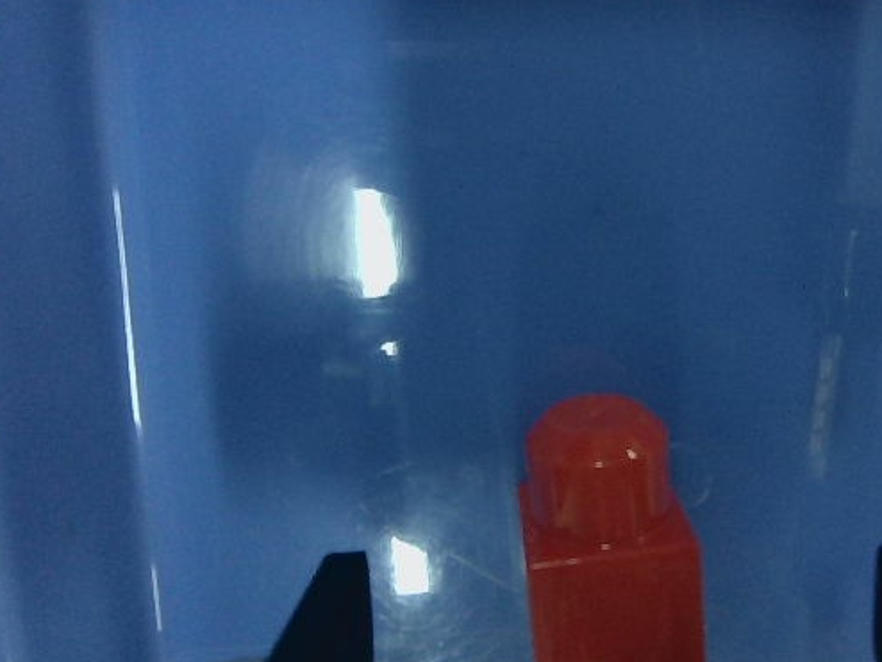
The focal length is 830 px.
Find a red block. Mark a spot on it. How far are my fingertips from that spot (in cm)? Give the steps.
Where the fingertips would meet: at (617, 567), depth ≈ 16.0 cm
Red block: at (604, 555), depth ≈ 14.1 cm
Ahead = object depth − fingertip depth = 14.1 − 16.0 = -1.9 cm
Right of the fingertips ≈ -0.4 cm
Down from the fingertips ≈ -0.9 cm
Total distance = √(ahead² + right² + down²) = √((-1.9)² + (-0.4)² + (-0.9)²) = 2.1 cm
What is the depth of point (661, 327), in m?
0.162
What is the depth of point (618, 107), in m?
0.151
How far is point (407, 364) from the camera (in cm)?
15.7
